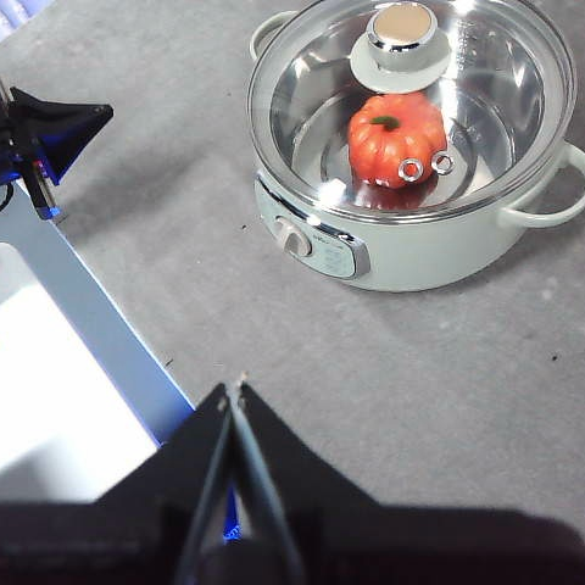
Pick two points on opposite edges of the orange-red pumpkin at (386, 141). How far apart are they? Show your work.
True size ≈ 7.8 cm
Opposite edges: (347, 144), (446, 139)
Size in pixels = √((446 − 347)² + (144 − 139)²) = 99 px
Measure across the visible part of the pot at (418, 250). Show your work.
True size ≈ 23.1 cm
Opposite edges: (252, 146), (575, 146)
Size in pixels = 575 − 252 = 323 px
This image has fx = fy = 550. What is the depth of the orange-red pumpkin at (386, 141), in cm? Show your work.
Depth = focal length × true size ÷ size in pixels = 550 × 7.8 ÷ 99 = 43.3 cm
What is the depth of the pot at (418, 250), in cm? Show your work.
Depth = focal length × true size ÷ size in pixels = 550 × 23.1 ÷ 323 = 39.3 cm
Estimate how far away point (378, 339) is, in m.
0.48
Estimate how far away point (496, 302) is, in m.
0.47
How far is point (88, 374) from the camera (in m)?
0.53
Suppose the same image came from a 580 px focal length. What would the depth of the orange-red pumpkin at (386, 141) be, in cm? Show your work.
Depth = focal length × true size ÷ size in pixels = 580 × 7.8 ÷ 99 = 45.7 cm
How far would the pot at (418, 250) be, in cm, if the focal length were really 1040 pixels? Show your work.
Depth = focal length × true size ÷ size in pixels = 1040 × 23.1 ÷ 323 = 74.4 cm
